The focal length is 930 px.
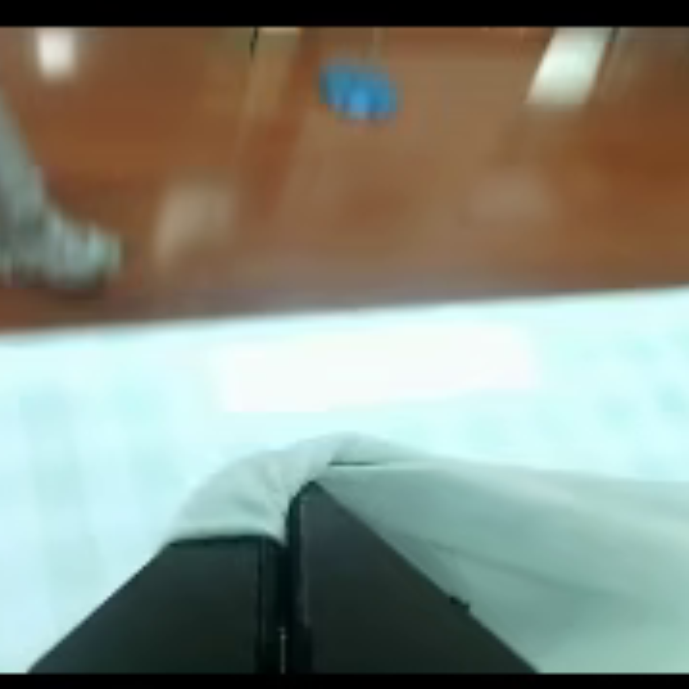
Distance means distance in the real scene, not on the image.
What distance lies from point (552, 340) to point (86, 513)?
1.728ft

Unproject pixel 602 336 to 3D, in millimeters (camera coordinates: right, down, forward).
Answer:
(278, -8, 1016)

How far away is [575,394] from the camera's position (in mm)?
939

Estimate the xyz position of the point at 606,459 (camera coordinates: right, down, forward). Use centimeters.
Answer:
(24.7, 10.9, 88.6)

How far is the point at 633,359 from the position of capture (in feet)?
3.281

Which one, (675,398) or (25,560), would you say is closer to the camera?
(25,560)

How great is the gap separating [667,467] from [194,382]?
0.459 metres

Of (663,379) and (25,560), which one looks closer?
(25,560)

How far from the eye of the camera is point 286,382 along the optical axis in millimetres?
855

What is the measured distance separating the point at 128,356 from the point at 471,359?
0.341 metres

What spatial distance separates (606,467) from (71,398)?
1.621 feet

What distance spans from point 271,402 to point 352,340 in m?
0.128

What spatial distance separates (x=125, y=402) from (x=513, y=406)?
372 millimetres

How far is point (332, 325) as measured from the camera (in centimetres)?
93.0

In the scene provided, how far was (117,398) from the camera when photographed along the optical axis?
2.580 feet

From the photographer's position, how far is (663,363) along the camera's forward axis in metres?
1.007

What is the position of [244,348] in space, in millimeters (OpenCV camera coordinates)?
(-95, 4, 874)

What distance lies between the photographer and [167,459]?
0.758m

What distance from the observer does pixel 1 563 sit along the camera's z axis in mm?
654

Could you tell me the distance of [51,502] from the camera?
0.701 meters
